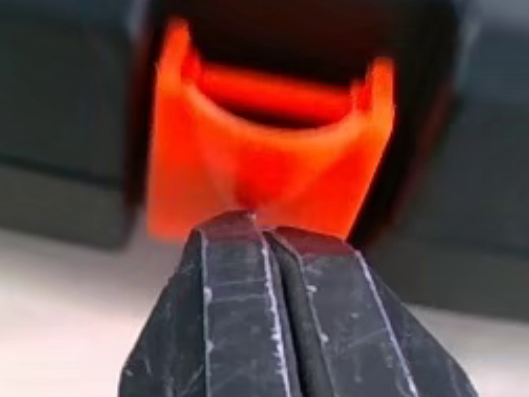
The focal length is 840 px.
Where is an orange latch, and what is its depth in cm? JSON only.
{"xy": [271, 154], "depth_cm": 8.8}
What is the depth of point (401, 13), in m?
0.095
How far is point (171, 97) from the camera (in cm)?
9.0
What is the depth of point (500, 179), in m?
0.099
